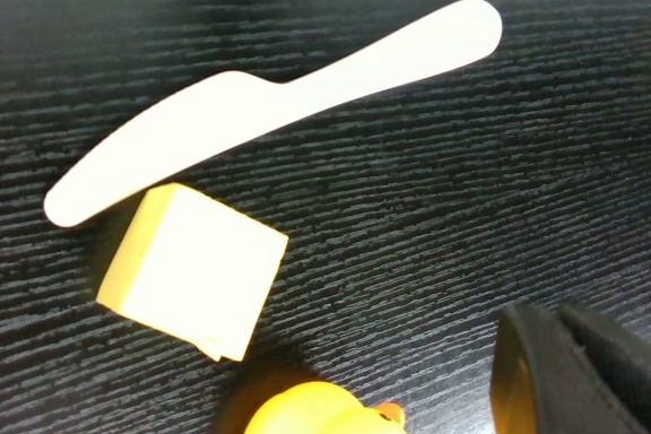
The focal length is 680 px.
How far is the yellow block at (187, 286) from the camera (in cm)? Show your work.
Actual size ≈ 3.5 cm
Opposite edges: (165, 333), (226, 205)
Apparent size = √((226 − 165)² + (333 − 205)²) = 142 px
Distance from the camera = focal length × actual size / apparent size = 680 × 3.5 / 142 = 16.8 cm
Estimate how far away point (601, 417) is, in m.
0.077
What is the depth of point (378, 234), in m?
0.240
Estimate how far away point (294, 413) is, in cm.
20.1
